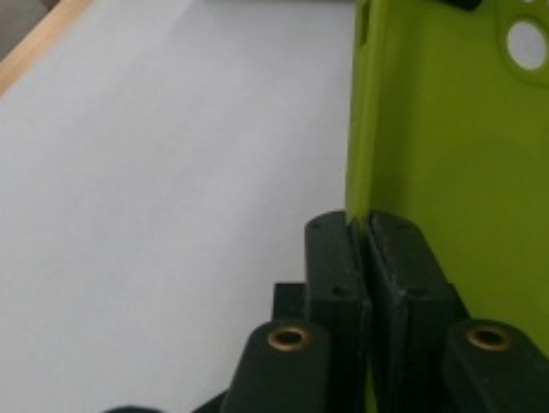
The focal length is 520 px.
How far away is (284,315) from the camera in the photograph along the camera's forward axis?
0.296 ft

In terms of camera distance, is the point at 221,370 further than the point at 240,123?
No

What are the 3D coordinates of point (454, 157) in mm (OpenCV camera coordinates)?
(51, -14, 145)

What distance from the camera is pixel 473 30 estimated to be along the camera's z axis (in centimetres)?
15.2

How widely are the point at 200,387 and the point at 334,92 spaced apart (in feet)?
0.540

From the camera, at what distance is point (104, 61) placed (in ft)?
1.296

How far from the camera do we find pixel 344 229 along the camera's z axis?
10.5cm

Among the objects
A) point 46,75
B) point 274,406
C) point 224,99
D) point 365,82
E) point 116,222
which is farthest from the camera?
point 46,75

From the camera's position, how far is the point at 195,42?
362 mm

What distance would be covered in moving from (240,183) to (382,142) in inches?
5.42

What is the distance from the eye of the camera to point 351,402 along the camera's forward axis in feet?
0.257

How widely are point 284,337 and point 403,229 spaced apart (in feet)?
0.121

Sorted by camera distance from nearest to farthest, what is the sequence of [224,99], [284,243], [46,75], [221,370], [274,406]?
[274,406], [221,370], [284,243], [224,99], [46,75]

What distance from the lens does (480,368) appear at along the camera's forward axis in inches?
2.49

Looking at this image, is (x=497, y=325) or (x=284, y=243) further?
(x=284, y=243)

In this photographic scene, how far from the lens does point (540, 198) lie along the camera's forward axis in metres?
0.146

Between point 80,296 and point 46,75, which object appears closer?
point 80,296

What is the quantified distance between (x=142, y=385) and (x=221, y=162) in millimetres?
121

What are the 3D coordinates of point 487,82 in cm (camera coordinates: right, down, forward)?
(6.3, -3.7, 15.2)

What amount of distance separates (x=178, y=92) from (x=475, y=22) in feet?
0.728

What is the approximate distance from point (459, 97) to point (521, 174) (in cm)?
2.9

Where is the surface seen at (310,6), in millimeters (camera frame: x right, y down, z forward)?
(23, -127, 334)

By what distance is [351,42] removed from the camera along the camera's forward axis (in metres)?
0.300
